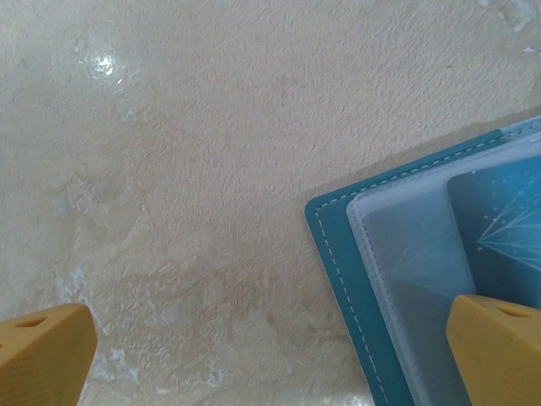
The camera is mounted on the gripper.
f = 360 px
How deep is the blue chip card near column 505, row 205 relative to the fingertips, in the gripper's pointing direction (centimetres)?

1.4

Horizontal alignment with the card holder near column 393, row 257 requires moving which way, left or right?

right

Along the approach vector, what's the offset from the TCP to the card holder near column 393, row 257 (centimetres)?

1.4

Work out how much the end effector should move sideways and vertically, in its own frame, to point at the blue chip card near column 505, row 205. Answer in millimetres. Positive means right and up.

+64, +25

